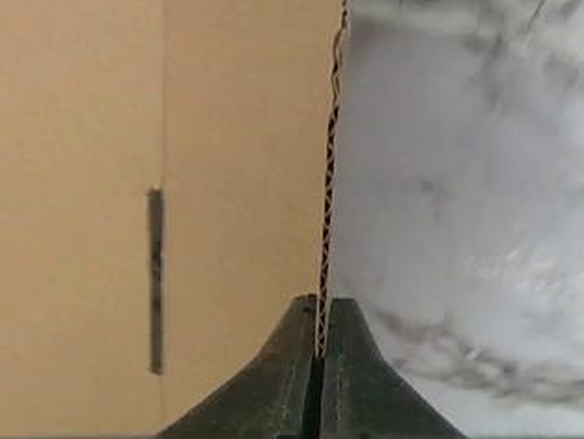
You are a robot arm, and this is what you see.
> For this image, determine the depth of the surface at (260, 60).
[a] 0.11 m [b] 0.21 m [c] 0.06 m [d] 0.03 m
[b]
> camera to the surface at (504, 424) longer than camera to the surface at (575, 2)?
[a] Yes [b] No
[a]
> Does the surface at (56, 0) lie beyond 0.3 m of the camera?
[a] Yes [b] No
[b]
> What distance is the surface at (51, 301) from the camera at?
[a] 0.24 m [b] 0.34 m [c] 0.49 m
[a]
> What depth would a depth sensor at the camera report for the surface at (422, 378)?
[a] 0.42 m [b] 0.26 m
[b]
> If you stretched a string from the surface at (51, 301) straight to the surface at (575, 2), how long would it be?
[a] 0.19 m [b] 0.87 m [c] 0.40 m
[a]
